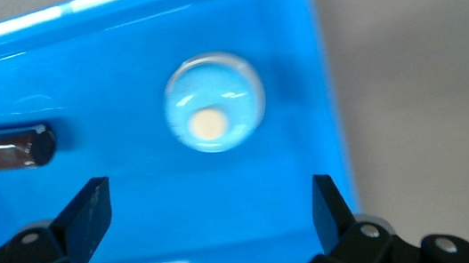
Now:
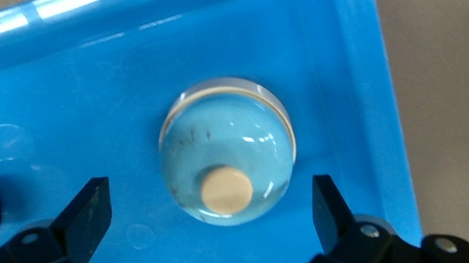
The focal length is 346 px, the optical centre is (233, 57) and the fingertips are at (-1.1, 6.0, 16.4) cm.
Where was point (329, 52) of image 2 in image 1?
[284, 36]
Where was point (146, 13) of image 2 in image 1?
[157, 6]
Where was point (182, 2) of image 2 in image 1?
out of view
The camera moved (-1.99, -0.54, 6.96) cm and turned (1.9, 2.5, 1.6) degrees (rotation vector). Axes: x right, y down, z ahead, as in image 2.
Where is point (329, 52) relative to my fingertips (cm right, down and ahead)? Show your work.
Same point in image 1: (284, 36)
Lens distortion: small
Corrected for the turn = (284, 36) rotated by (-1.9, -2.5, -1.6) degrees = (268, 46)
Shift in x = 268 - 329 = -61 px
Pixels from centre = 268 - 233 = 35 px
Depth = (focal length * move right - pixels from centre * move ahead) / shift = (346 * (-1.99) - 35 * 6.96) / (-61) = (-688.54 - 243.6) / (-61) = -932.14 / (-61) = 15.3 cm
Right of the camera = (x - centre x) * depth / focal length = (329 - 233) * 15.3 / 346 = 4.2 cm
Down from the camera = (y - centre y) * depth / focal length = (52 - 57) * 15.3 / 346 = -0.2 cm
Offset = (right, down, depth) - fingertips = (4.2, -0.2, 15.3) - (-1.1, 6.0, 16.4) = (5.3, -6.2, -1.1) cm
Between the fingers? no
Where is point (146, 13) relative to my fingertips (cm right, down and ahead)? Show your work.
Same point in image 1: (157, 6)
Lens distortion: small
Corrected for the turn = (157, 6) rotated by (-1.9, -2.5, -1.6) degrees = (140, 20)
Shift in y = 20 - 13 = 7 px, too small to triangulate
Depth by eye ~ 14.9 cm
Right of the camera = (x - centre x) * depth / focal length = (146 - 233) * 14.9 / 346 = -3.7 cm
Down from the camera = (y - centre y) * depth / focal length = (13 - 57) * 14.9 / 346 = -1.9 cm
Offset = (right, down, depth) - fingertips = (-3.7, -1.9, 14.9) - (-1.1, 6.0, 16.4) = (-2.6, -7.9, -1.5) cm
Between the fingers? no
